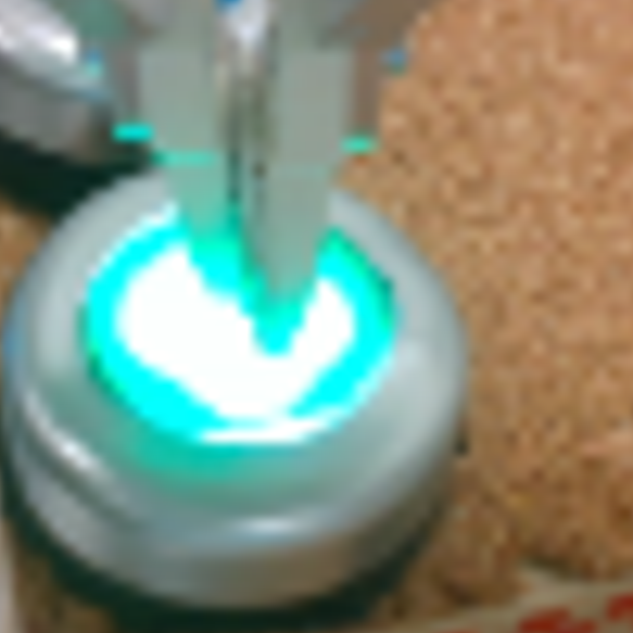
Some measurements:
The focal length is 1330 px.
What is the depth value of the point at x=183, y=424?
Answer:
0.179 metres
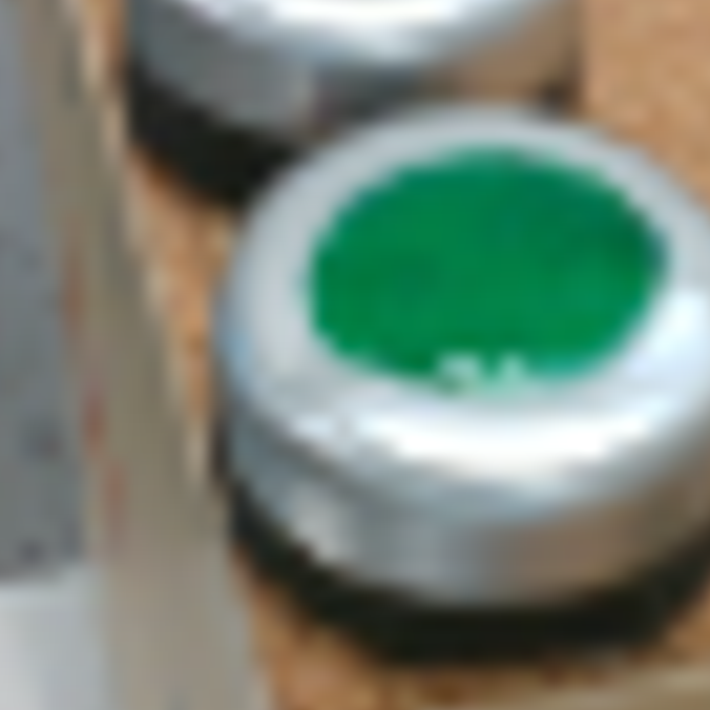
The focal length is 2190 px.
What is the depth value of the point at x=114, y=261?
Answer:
0.388 metres
